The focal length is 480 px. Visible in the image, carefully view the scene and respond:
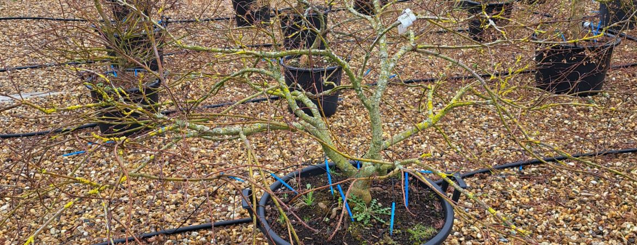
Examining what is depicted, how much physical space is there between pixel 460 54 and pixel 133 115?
3631 millimetres

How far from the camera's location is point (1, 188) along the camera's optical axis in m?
3.42

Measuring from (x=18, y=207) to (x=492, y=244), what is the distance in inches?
93.8

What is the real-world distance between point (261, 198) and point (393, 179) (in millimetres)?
748

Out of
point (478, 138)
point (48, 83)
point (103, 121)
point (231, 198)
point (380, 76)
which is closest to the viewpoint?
point (103, 121)

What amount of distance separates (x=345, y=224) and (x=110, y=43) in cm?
123

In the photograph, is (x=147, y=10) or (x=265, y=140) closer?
(x=147, y=10)

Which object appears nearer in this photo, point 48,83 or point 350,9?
point 350,9

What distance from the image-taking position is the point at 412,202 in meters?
2.55

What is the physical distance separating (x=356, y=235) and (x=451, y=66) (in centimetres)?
312

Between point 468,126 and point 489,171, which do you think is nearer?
point 489,171

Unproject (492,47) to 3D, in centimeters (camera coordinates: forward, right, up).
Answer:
(255, 92, 40)

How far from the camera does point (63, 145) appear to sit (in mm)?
3971

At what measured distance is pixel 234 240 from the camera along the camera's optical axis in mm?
3018

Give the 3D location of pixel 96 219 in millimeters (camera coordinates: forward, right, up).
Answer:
(3178, -1461, -638)

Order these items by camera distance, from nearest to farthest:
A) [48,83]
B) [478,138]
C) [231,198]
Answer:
1. [231,198]
2. [478,138]
3. [48,83]

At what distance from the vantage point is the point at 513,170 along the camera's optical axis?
141 inches

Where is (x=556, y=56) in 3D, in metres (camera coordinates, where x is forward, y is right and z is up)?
(4.62, 2.27, 0.63)

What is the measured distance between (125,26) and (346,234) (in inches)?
135

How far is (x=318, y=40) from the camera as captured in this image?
4285 millimetres

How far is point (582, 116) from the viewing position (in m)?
4.27

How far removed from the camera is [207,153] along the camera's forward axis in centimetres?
389

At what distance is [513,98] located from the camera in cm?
464
